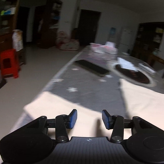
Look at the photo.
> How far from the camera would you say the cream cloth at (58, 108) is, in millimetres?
approximately 185 mm
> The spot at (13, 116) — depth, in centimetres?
approximately 79.9 cm
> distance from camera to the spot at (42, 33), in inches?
approximately 120.5 in
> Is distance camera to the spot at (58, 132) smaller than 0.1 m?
yes
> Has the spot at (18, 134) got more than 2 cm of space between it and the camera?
yes
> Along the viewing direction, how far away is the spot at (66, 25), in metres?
approximately 3.493 m
